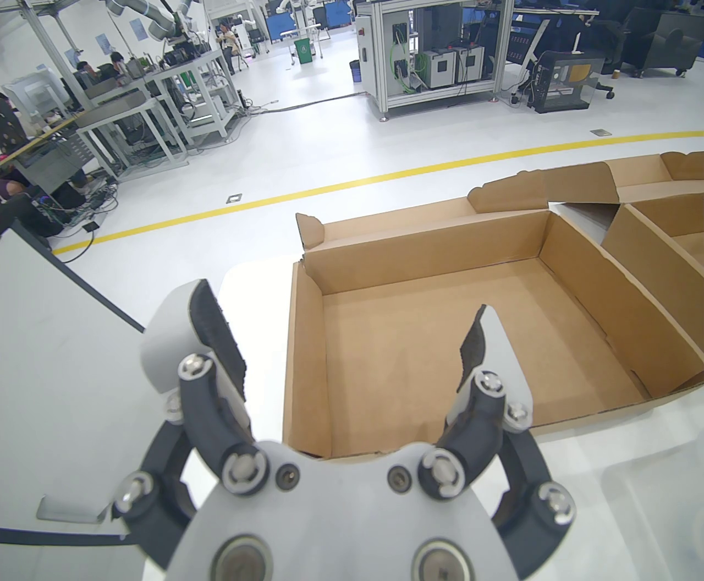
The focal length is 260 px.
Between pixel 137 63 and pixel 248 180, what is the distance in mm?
2457

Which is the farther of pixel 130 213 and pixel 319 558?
pixel 130 213

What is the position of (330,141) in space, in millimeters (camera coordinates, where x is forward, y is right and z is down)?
(2596, -124, -1531)

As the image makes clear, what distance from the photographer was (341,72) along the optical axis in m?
4.117

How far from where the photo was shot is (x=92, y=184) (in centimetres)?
314.8

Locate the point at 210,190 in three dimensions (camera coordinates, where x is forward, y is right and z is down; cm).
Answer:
(239.7, -122.9, -96.6)

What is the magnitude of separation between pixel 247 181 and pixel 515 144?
7.388ft

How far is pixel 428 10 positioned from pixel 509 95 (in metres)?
1.173

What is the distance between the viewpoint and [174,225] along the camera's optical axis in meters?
2.104

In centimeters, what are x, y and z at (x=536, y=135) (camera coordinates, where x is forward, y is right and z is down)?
(201.8, 156.2, -128.6)

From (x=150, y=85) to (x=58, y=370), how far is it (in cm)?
401.8

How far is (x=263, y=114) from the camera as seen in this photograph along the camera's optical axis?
11.958 feet

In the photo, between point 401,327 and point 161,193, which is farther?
point 161,193

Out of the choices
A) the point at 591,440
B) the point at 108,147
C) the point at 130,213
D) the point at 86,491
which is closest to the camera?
the point at 591,440

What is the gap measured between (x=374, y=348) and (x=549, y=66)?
3.139 m

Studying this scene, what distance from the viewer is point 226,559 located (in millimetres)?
45

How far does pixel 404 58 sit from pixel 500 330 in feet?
10.642

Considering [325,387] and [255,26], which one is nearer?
[325,387]

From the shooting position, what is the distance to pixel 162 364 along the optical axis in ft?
0.276

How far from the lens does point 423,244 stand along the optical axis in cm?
32.7

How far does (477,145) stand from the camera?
205.4 centimetres

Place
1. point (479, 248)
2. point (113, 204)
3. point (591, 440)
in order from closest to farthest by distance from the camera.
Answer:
point (591, 440) → point (479, 248) → point (113, 204)

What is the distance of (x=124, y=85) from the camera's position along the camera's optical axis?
9.305 ft
